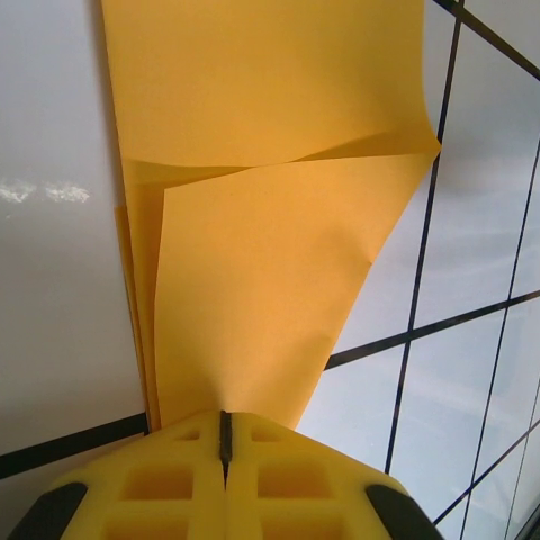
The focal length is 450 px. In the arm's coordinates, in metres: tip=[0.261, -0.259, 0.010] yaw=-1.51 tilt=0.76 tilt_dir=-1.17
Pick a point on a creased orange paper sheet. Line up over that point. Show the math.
Creased orange paper sheet: pixel (278, 143)
Spot straight below the gripper: (216, 428)
Gap right in the image ≈ 0.016 m
Gap up in the image ≈ 0.060 m
Image right, in the arm's axes = (cos(yaw), sin(yaw)) = (cos(-1.51), sin(-1.51)) = (0.061, -0.998)
Image up, in the arm's axes = (-sin(yaw), cos(yaw)) = (0.998, 0.061)
Move = gap right * image right + gap up * image up = 0.016 * (0.061, -0.998) + 0.060 * (0.998, 0.061) = (0.061, -0.012) m
New position = tip + move = (0.261, -0.259) + (0.061, -0.012) = (0.322, -0.271) m
Length of the move = sqrt(0.061^2 + (-0.012)^2) = 0.062 m
Lined up already (within 0.02 m)? 0.062 >= 0.02, so no
